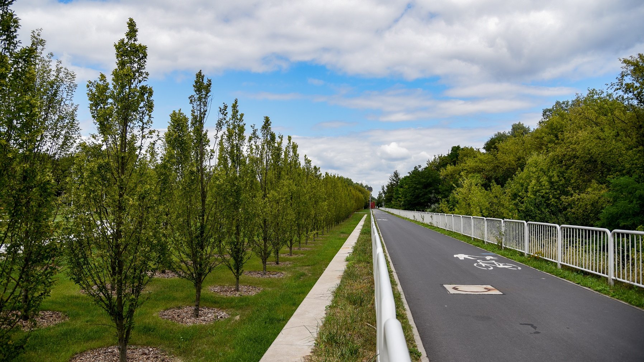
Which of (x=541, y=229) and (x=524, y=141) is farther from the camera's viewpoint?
(x=524, y=141)

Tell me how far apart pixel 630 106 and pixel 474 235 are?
10.7 m

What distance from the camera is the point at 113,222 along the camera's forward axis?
17.5ft

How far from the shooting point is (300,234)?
18.9 meters

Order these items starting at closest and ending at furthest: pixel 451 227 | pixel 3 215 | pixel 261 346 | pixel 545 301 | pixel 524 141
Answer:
pixel 3 215 < pixel 261 346 < pixel 545 301 < pixel 451 227 < pixel 524 141

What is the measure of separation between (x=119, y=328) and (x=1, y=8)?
4344 mm

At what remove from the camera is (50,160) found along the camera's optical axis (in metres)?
8.44

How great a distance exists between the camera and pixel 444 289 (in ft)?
28.5

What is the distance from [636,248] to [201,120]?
399 inches

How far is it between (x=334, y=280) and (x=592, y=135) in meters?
19.9

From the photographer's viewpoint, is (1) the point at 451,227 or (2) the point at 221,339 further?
(1) the point at 451,227

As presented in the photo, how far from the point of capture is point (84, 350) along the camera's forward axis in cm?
608

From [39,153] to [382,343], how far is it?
8.57 m

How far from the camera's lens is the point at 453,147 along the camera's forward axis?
77.6 meters

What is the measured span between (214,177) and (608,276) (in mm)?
9428

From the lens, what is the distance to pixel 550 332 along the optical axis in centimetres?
561

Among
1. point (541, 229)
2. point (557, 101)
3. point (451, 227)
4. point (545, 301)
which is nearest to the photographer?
point (545, 301)

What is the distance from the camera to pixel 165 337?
6789 mm

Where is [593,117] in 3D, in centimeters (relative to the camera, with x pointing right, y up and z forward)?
(1921, 450, 2658)

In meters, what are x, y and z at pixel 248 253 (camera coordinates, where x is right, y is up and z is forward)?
(-3.46, -3.41, 17.75)

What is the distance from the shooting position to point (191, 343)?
6543mm

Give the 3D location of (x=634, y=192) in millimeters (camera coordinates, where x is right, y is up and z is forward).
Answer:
(9879, -368, 11883)

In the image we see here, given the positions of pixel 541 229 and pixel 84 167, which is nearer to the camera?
pixel 84 167
